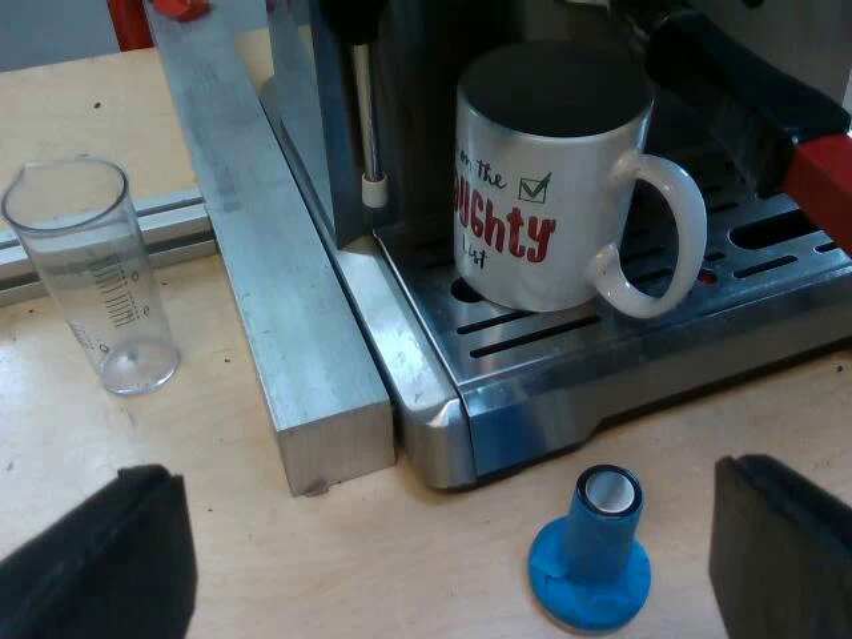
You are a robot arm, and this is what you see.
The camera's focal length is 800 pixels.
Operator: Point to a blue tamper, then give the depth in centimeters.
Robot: (593, 553), 31.0 cm
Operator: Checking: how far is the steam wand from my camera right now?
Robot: Estimated at 36.5 cm.
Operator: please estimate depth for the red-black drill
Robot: I can't see the red-black drill here.
